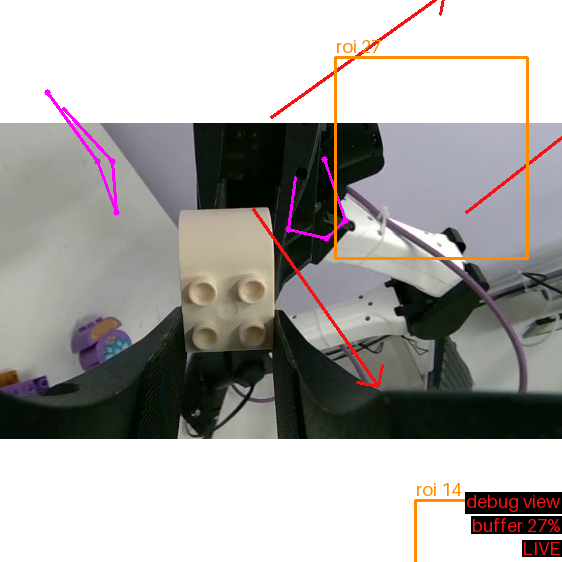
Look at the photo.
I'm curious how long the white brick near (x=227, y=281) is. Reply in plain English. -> Roughly 0.049 m at its longest.
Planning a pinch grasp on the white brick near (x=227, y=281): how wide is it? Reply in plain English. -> The white brick near (x=227, y=281): about 0.032 m.
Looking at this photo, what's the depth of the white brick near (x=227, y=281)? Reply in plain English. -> Estimated at 0.132 m.
